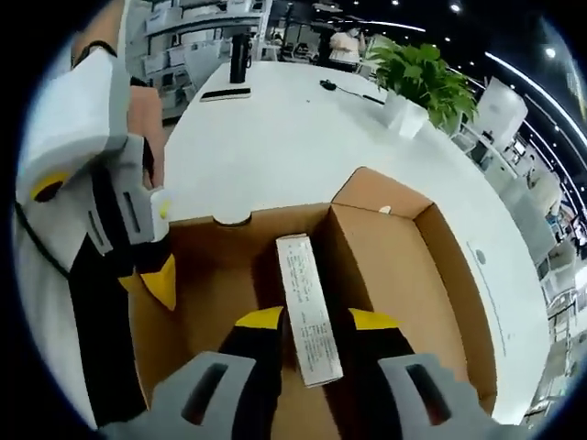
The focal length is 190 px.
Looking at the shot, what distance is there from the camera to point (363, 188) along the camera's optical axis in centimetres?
15.3

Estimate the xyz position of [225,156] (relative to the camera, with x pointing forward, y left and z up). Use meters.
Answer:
(0.301, 0.140, 0.119)

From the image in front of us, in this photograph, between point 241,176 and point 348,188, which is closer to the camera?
point 348,188

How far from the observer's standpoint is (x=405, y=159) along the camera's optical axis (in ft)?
1.44

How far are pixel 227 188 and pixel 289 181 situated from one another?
0.10m

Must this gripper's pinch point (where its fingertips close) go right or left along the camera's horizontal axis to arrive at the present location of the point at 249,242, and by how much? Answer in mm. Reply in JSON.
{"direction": "left", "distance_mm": 59}

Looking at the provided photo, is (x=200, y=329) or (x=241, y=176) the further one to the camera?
(x=241, y=176)

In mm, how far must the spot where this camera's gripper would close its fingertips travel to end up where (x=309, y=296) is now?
11

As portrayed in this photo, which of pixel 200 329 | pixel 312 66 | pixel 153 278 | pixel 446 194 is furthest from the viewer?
pixel 312 66

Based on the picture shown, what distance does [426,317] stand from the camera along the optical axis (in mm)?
137

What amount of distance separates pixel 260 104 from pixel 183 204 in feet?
1.26

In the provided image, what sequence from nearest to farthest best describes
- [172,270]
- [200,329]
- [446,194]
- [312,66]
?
[172,270], [200,329], [446,194], [312,66]

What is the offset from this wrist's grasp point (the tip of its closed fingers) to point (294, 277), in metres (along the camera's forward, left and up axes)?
(0.012, 0.020, 0.017)

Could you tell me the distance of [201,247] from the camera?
0.14 m

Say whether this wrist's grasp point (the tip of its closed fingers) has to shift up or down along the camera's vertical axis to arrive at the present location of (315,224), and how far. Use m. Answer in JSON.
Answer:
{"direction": "up", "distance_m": 0.056}

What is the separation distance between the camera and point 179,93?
62.71 inches

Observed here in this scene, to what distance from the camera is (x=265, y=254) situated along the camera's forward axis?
0.590 feet

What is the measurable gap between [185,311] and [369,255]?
0.18 metres

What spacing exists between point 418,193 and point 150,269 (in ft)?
0.85

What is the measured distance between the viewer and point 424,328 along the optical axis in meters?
0.13

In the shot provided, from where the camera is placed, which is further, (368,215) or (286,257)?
(368,215)

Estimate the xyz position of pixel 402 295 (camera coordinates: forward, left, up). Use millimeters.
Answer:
(134, -76, -56)

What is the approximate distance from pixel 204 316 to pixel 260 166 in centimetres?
23.6

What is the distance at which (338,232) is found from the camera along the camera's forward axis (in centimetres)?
14.3

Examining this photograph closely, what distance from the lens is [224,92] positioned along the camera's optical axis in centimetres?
47.6

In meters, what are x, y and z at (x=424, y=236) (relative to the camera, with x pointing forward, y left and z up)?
(0.219, -0.153, -0.015)

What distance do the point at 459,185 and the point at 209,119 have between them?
0.73 meters
